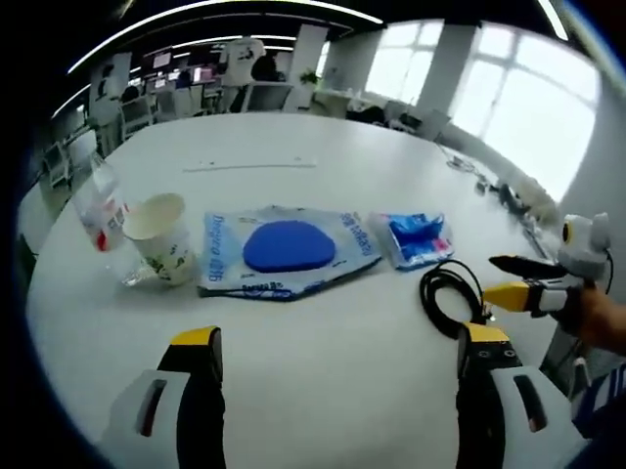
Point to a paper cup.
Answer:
[160,234]

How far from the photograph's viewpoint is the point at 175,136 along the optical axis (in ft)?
1.549

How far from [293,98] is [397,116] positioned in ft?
5.082

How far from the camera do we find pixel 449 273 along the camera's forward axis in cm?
28.0

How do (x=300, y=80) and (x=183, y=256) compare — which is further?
(x=300, y=80)

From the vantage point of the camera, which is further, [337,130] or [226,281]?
[337,130]

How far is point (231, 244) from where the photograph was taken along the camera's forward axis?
0.728 feet

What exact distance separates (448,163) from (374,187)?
648 millimetres

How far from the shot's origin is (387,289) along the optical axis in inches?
9.51

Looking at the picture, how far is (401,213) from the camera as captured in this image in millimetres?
374

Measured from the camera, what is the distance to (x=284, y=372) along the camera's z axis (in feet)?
0.495

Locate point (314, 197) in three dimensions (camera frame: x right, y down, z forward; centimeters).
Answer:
(-3.2, -7.3, 34.6)

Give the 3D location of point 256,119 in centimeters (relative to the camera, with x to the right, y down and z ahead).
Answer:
(-30.1, -47.8, 67.6)

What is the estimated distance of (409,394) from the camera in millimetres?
152

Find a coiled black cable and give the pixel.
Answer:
(448, 293)

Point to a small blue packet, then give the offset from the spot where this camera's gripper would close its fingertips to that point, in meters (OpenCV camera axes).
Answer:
(415, 237), offset (0.128, -0.055, 0.176)

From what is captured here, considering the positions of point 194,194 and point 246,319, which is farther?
point 194,194

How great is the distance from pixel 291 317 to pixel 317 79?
143.88 inches

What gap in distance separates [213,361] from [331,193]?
0.331m

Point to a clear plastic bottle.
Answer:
(99,209)

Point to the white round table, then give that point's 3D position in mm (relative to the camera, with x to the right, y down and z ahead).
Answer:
(293, 148), at (-102, -242, 496)

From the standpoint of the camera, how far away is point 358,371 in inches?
6.47
